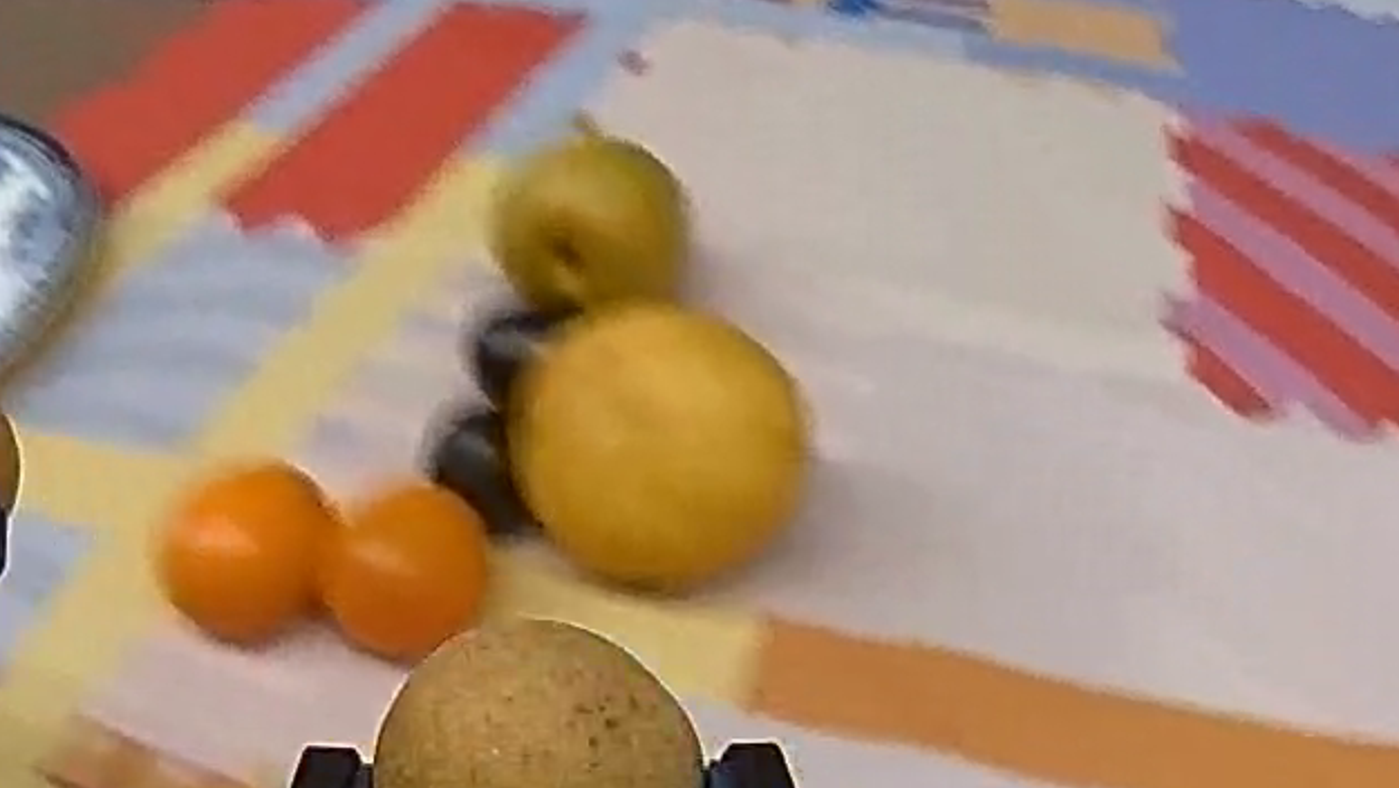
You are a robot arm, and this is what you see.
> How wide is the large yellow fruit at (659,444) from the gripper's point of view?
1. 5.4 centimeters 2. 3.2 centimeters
1
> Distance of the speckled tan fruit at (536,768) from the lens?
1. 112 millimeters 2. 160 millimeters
1
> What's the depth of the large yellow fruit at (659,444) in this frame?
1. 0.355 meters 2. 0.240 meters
2
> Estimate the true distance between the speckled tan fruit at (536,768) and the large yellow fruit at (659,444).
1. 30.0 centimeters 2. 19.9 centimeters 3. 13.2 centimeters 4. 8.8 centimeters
3
